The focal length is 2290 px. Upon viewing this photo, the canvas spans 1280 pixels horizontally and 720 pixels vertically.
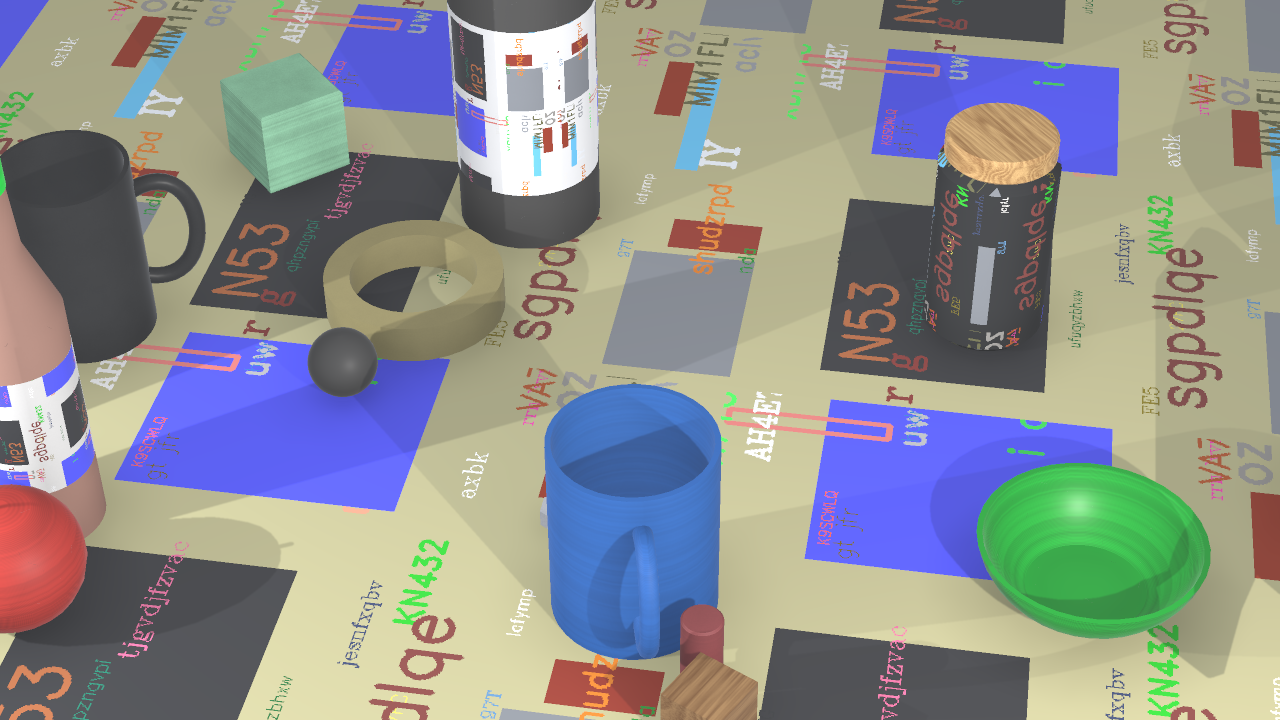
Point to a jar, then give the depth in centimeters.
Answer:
(992, 226), 127.6 centimeters

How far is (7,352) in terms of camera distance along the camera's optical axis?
1130mm

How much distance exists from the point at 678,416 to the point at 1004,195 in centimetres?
24.4

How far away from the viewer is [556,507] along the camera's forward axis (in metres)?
1.12

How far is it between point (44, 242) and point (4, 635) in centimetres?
23.5

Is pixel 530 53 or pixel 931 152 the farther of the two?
pixel 931 152

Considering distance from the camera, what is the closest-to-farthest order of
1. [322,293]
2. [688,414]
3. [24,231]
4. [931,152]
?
[688,414]
[24,231]
[322,293]
[931,152]

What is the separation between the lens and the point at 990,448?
1.27 metres

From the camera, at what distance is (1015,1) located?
1.65 m

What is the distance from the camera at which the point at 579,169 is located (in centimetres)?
140.0

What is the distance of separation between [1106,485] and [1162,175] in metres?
0.34

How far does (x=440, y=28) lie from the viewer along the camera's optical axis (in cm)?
162.2

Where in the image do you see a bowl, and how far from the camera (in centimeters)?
(1092, 549), 120.6 centimeters

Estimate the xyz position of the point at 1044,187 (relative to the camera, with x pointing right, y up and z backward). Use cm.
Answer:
(22.4, 9.6, -126.9)

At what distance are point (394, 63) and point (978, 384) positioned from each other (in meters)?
0.50

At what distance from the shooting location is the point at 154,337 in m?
1.35

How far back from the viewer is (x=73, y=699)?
1.14 m

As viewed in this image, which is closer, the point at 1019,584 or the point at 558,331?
the point at 1019,584

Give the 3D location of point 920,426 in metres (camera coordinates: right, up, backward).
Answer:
(0.158, -0.037, -1.289)
